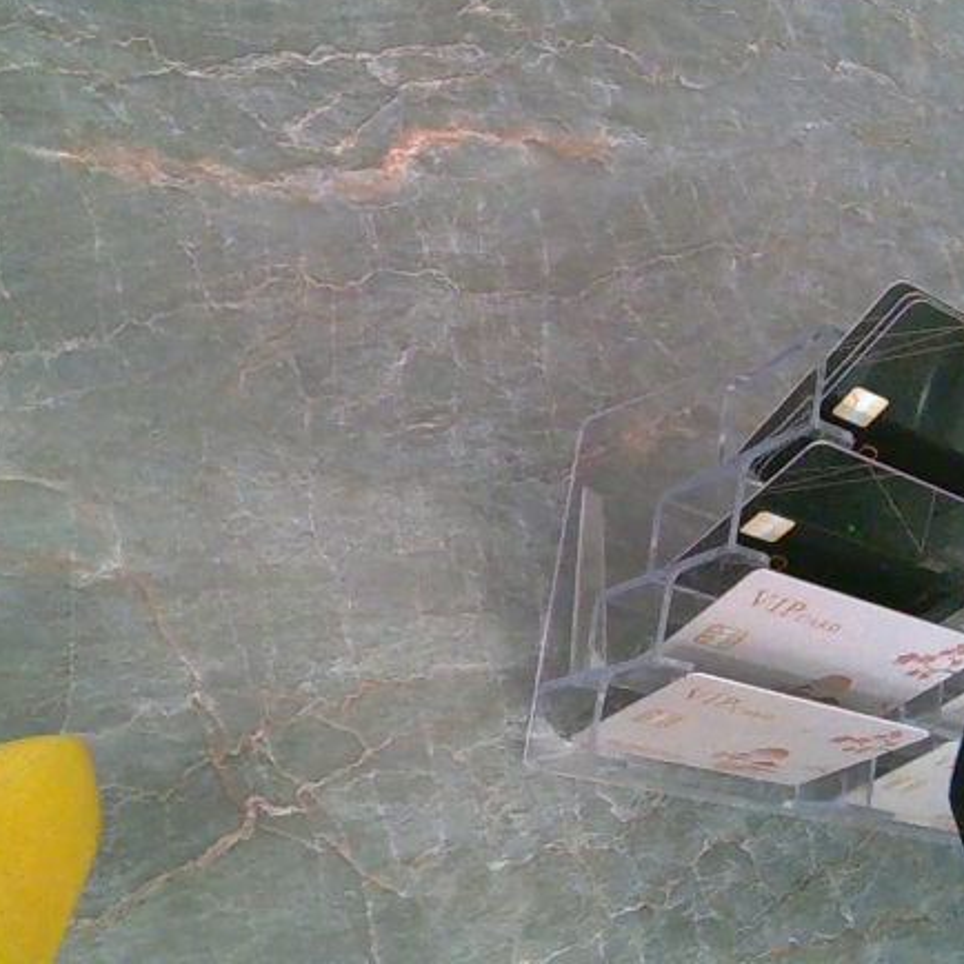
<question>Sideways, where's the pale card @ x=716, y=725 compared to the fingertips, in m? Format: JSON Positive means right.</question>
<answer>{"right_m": 0.052}</answer>
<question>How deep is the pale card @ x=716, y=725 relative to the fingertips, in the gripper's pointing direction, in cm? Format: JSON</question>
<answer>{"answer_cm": 10.7}</answer>
